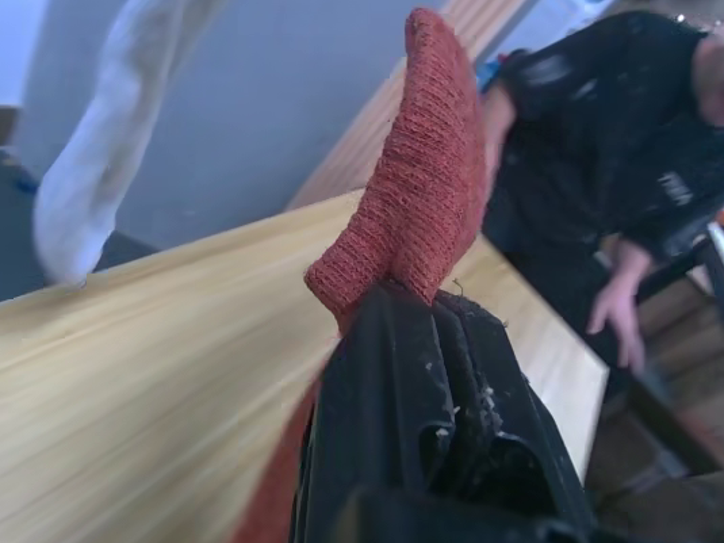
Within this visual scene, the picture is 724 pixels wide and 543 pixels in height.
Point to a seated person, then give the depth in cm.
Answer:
(639, 126), 87.6 cm

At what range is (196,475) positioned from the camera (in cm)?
23.7

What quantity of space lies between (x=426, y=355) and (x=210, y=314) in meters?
0.26

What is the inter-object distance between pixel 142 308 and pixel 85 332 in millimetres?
34

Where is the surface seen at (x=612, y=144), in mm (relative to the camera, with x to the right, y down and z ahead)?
(425, -215, 880)

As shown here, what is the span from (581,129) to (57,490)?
897mm

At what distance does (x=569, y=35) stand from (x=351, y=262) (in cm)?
96.6

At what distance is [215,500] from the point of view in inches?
9.14

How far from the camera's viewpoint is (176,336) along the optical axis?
0.948 ft

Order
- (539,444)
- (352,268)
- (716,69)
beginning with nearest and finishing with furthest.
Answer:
(539,444) → (352,268) → (716,69)

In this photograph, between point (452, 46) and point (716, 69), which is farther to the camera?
point (716, 69)

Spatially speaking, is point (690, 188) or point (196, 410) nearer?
point (196, 410)

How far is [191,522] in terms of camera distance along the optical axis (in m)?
0.22

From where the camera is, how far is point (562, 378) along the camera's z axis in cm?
55.1

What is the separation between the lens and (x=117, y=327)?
0.27 meters

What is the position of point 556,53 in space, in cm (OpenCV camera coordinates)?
(32.9, -36.6, 87.6)

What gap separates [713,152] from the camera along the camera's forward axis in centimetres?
87.9

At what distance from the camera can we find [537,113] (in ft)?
2.92
